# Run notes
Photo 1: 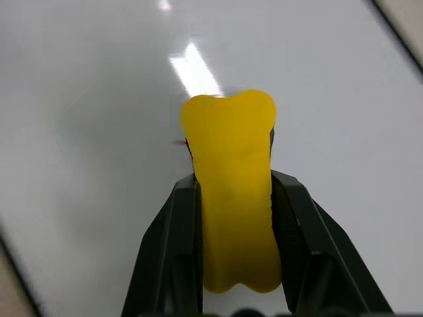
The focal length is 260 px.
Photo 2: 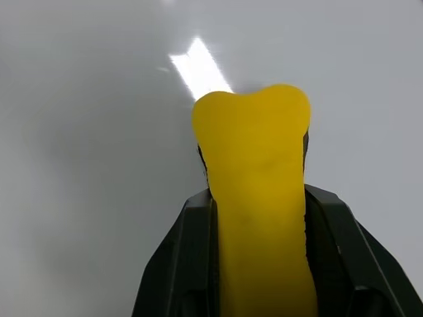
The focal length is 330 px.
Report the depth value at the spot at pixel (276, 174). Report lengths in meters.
It's about 0.083 m away.

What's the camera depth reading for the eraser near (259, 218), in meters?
About 0.079 m from the camera.

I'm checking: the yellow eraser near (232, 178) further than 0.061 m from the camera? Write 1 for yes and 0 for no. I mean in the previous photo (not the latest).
1

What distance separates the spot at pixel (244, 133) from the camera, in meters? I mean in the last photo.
Somewhere near 0.088 m.

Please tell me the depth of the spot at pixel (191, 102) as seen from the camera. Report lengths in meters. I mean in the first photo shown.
Close to 0.093 m.

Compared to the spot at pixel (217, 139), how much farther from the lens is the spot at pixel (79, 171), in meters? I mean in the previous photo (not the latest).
Estimated 0.034 m.

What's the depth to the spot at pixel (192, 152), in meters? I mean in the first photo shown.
Roughly 0.088 m from the viewpoint.

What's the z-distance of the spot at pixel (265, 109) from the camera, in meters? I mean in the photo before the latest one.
It's about 0.091 m away.

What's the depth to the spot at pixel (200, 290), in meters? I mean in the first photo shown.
0.068 m or so.

